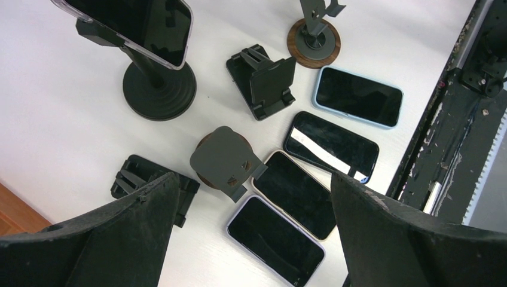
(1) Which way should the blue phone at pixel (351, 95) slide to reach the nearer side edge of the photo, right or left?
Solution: Right
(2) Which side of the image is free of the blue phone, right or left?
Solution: Left
